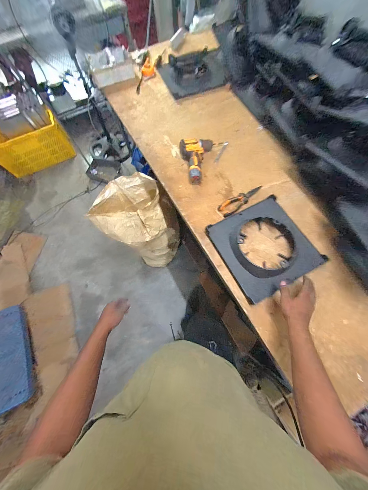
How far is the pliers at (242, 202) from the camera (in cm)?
68.4
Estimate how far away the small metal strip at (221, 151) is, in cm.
78.4
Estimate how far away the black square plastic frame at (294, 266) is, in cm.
59.9
